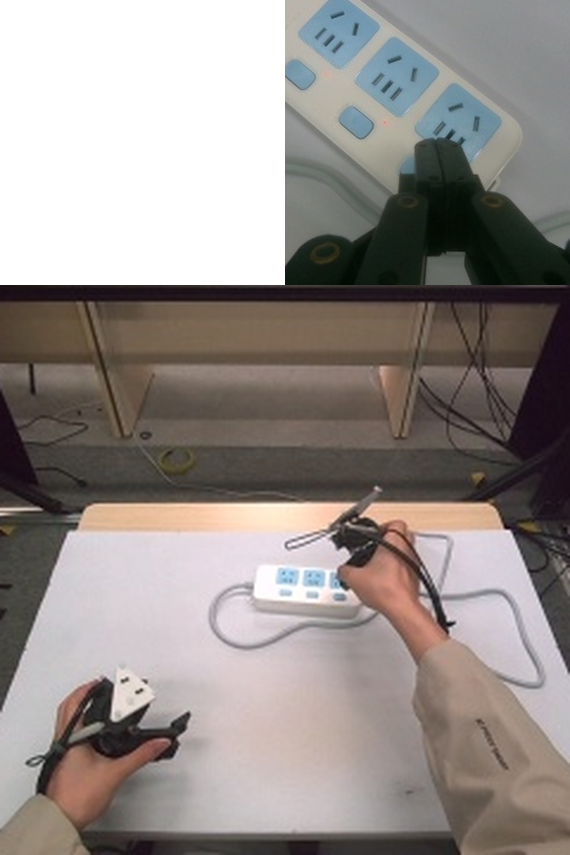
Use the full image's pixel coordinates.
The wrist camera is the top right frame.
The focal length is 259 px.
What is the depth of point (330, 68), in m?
0.141
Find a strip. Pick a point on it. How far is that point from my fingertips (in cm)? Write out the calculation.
Where the fingertips would meet: at (433, 157), depth ~ 11.2 cm
Strip: at (340, 77), depth ~ 14.0 cm
Forward = object depth - fingertip depth = 14.0 - 11.2 = 2.8 cm
Right of the fingertips ~ -4.8 cm
Down from the fingertips ~ -4.2 cm
Straight-line distance = sqrt(forward**2 + right**2 + down**2) = sqrt(2.8**2 + (-4.8)**2 + (-4.2)**2) = 7.0 cm
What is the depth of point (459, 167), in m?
0.090
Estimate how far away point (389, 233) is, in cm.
6.1
